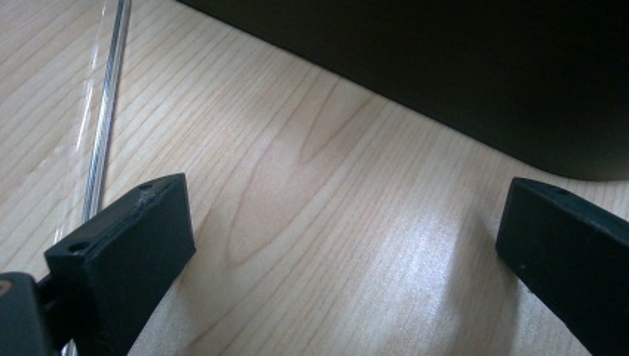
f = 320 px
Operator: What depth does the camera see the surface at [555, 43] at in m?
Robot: 0.072 metres
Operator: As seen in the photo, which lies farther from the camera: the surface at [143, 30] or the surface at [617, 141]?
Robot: the surface at [143, 30]
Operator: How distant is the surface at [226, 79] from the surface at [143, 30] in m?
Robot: 0.046 metres
